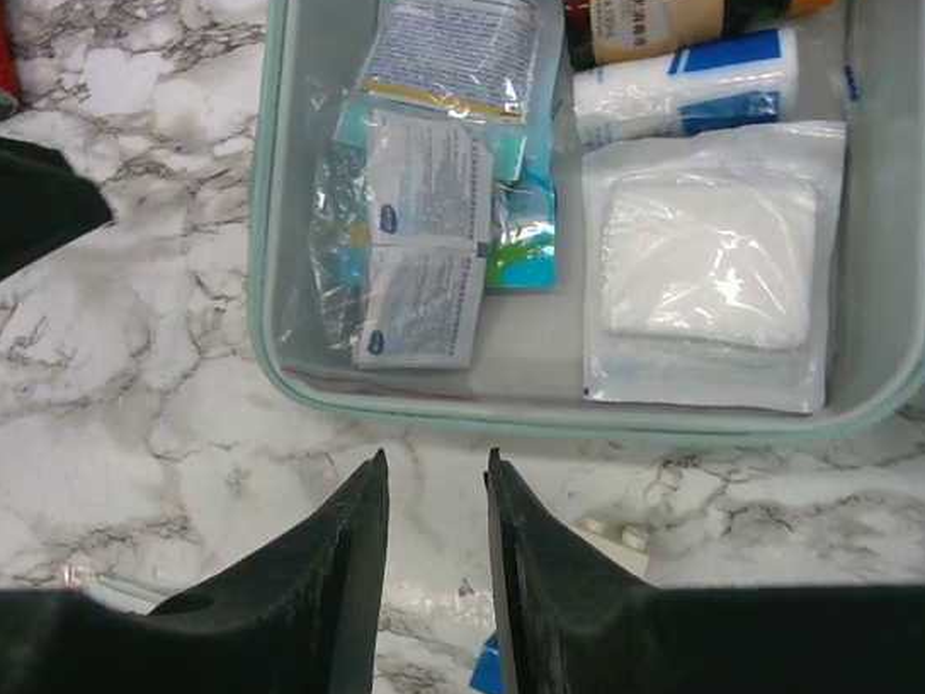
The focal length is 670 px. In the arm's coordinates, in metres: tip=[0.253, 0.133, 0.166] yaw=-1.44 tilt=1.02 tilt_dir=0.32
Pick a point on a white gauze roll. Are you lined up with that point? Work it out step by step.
White gauze roll: pixel (733, 82)
Going straight down, the gripper lands at: (554, 471)
Offset right in the image ≈ 0.079 m
Offset up in the image ≈ 0.144 m
Image right, in the arm's axes = (cos(yaw), sin(yaw)) = (cos(-1.44), sin(-1.44)) = (0.130, -0.991)
Image up, in the arm's axes = (-sin(yaw), cos(yaw)) = (0.991, 0.130)
Move = offset right * image right + offset up * image up = 0.079 * (0.130, -0.991) + 0.144 * (0.991, 0.130) = (0.153, -0.060) m
New position = tip + move = (0.253, 0.133) + (0.153, -0.060) = (0.406, 0.073) m
Length of the move = sqrt(0.153^2 + (-0.060)^2) = 0.164 m
Lined up (within 0.02 m)? 0.164 >= 0.02, so no
